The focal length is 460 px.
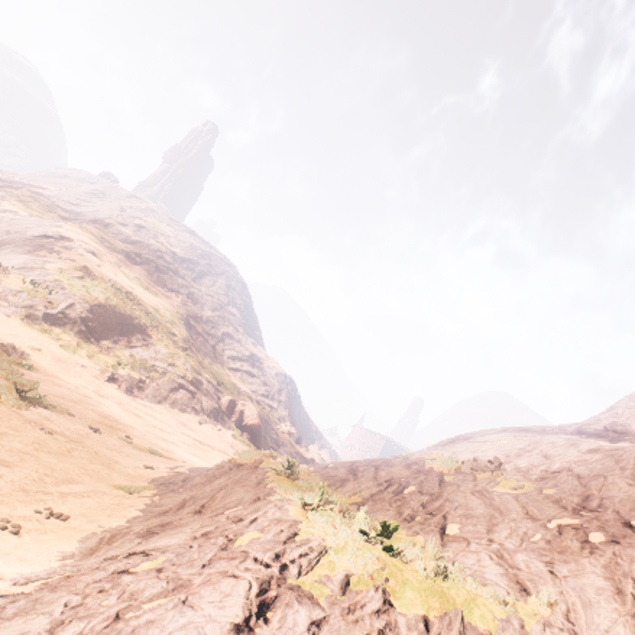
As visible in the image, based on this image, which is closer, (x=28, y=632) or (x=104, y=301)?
(x=28, y=632)

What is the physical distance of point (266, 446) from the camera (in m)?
48.0

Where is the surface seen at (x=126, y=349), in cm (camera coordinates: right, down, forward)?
(-1385, 221, 3489)

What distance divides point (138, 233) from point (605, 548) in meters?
68.6

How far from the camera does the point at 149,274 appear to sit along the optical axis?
59914 millimetres

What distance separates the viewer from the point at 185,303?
61685 mm

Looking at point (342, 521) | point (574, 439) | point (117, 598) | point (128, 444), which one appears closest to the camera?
point (117, 598)

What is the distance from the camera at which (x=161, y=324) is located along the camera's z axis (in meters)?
44.1

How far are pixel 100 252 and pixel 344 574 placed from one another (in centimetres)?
5072

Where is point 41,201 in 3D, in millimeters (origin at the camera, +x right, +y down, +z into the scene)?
(-36594, -15598, 62990)

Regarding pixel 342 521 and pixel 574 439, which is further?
pixel 574 439

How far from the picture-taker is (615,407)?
35212mm

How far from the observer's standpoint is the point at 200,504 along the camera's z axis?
10402mm

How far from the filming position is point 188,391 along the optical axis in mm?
37544

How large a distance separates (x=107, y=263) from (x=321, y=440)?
47.9 metres

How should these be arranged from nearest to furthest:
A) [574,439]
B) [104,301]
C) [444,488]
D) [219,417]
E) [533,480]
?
1. [444,488]
2. [533,480]
3. [574,439]
4. [104,301]
5. [219,417]

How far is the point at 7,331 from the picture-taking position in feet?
83.9

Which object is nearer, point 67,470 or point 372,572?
point 372,572

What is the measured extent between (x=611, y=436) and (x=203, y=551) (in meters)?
30.5

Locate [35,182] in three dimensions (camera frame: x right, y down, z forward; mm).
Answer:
(-41877, -20282, 70473)

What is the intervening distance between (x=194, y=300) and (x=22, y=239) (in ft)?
81.1

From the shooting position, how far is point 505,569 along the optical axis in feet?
24.3

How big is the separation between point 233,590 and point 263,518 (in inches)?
76.5
